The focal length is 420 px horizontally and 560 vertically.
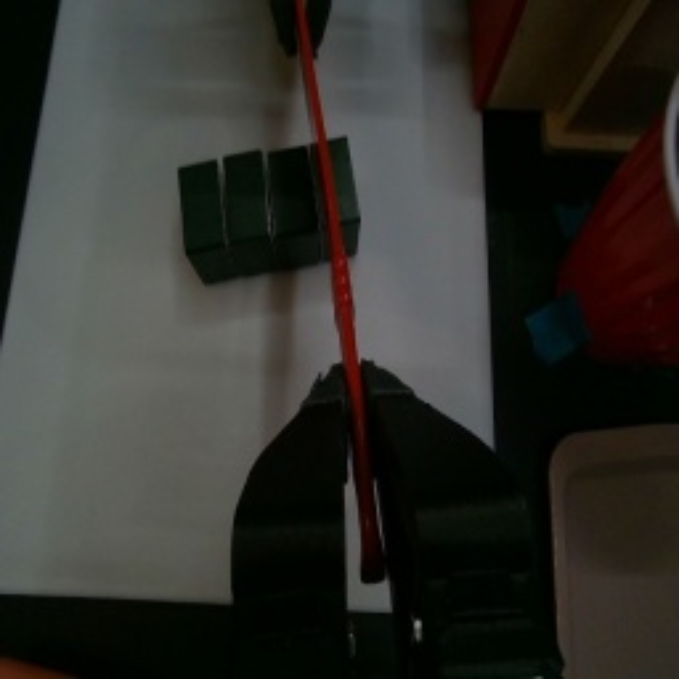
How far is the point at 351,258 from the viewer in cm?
23.1

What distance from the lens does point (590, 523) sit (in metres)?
0.22

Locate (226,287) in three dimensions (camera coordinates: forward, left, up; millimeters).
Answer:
(225, 63, 21)

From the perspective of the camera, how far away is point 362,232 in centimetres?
23.3

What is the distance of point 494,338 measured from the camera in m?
0.23

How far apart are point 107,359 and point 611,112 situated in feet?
0.95

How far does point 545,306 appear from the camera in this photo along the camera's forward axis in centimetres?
23.3

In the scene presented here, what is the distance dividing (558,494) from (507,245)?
0.10 m

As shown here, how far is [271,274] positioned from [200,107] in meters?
0.09

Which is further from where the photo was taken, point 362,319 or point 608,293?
point 362,319

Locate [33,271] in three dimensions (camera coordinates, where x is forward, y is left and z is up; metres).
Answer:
(0.220, 0.166, 0.027)

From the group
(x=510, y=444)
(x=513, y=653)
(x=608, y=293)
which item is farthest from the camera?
(x=510, y=444)

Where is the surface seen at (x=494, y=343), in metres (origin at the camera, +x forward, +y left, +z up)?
(0.228, -0.084, -0.001)

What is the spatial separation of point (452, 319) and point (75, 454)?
0.669 ft

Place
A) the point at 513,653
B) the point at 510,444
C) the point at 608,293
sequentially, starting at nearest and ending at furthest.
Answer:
the point at 513,653 → the point at 608,293 → the point at 510,444

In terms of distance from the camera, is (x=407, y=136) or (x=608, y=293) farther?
(x=407, y=136)

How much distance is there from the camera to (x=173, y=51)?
0.24 m

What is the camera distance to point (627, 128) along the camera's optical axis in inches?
9.26

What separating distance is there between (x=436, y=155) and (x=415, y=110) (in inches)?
0.96

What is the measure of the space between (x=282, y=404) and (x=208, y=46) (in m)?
0.17

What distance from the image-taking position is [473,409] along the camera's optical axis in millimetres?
223

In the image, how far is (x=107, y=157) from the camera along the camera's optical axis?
231 mm
